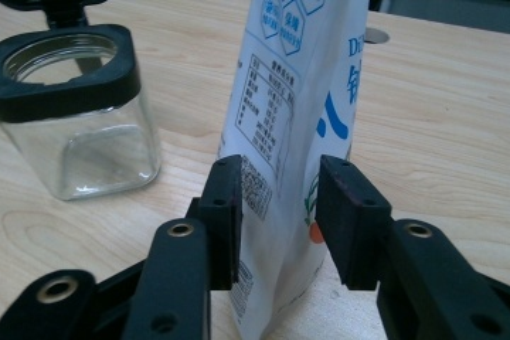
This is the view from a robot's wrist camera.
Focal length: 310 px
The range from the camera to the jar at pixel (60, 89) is 14.0 centimetres.
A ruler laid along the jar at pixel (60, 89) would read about 10.0 centimetres.
